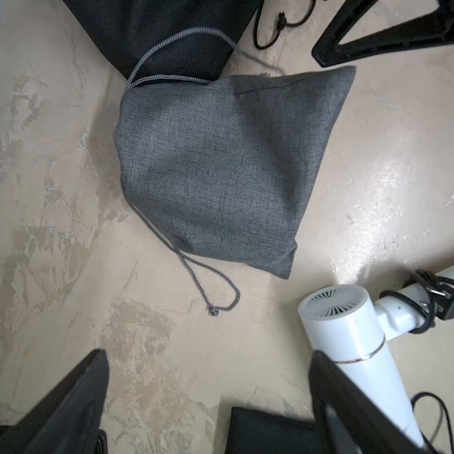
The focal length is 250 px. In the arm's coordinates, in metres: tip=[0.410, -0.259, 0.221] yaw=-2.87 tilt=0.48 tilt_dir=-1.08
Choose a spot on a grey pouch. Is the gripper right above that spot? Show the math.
Grey pouch: pixel (220, 145)
Going straight down, the gripper lands at: (229, 266)
Offset right in the image ≈ -0.006 m
Offset up in the image ≈ 0.114 m
Image right, in the arm's axes = (cos(yaw), sin(yaw)) = (cos(-2.87), sin(-2.87)) = (-0.963, -0.268)
Image up, in the arm's axes = (-sin(yaw), cos(yaw)) = (0.268, -0.963)
Move = offset right × image right + offset up × image up = -0.006 × (-0.963, -0.268) + 0.114 × (0.268, -0.963) = (0.036, -0.108) m
Goal = tip + move = (0.410, -0.259) + (0.036, -0.108) = (0.446, -0.367) m
Length of the move = √(0.036² + (-0.108)²) = 0.114 m
Lined up (within 0.02 m)? 0.114 ≥ 0.02, so no
